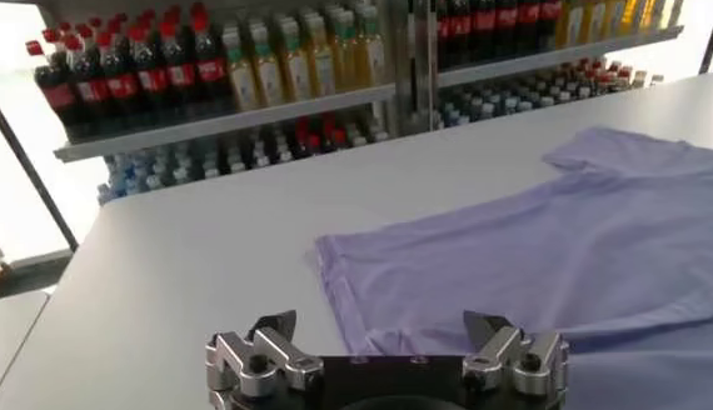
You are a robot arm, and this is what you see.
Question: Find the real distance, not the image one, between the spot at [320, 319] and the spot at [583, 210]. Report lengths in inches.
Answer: 12.4

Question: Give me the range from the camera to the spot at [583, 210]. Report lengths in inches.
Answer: 18.1

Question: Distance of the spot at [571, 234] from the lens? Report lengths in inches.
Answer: 16.7

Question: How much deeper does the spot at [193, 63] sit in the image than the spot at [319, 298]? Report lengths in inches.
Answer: 25.0

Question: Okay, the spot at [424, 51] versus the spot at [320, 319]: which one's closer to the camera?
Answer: spot at [320, 319]

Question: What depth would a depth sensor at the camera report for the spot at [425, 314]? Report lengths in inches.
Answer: 14.1

